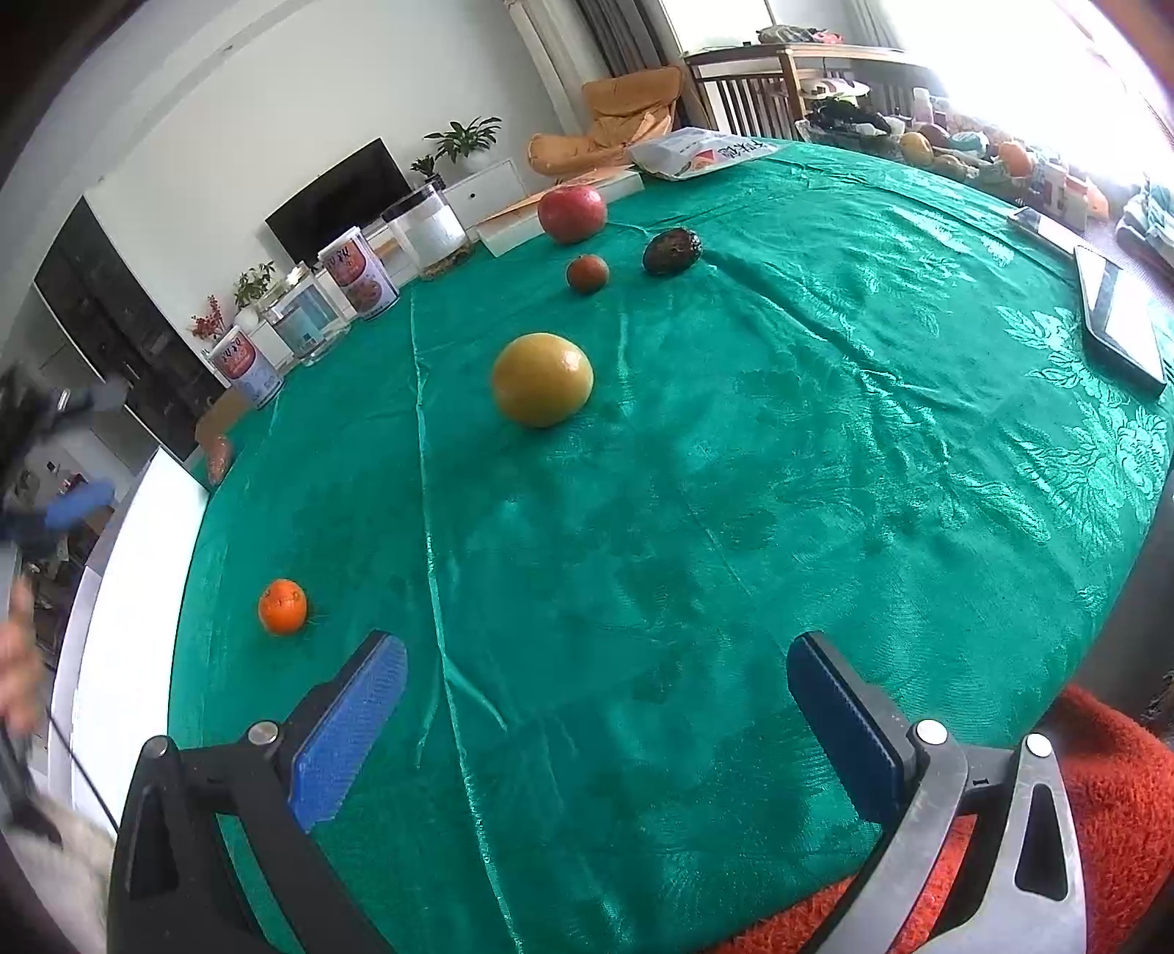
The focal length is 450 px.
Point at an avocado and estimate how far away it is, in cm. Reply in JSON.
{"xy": [670, 250], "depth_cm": 28.1}
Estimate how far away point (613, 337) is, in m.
0.27
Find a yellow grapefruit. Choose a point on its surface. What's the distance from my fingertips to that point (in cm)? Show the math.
Where the fingertips would meet: at (598, 630), depth ≈ 12.9 cm
Yellow grapefruit: at (541, 379), depth ≈ 21.3 cm
Forward = object depth - fingertip depth = 21.3 - 12.9 = 8.4 cm
Right of the fingertips ≈ -2.6 cm
Down from the fingertips ≈ -9.8 cm
Straight-line distance = √(forward² + right² + down²) = √(8.4² + (-2.6)² + (-9.8)²) = 13.2 cm
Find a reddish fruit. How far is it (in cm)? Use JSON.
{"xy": [588, 272], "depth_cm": 30.4}
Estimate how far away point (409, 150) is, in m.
1.92
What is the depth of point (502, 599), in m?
0.19
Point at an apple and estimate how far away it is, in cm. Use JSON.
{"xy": [573, 213], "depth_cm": 37.0}
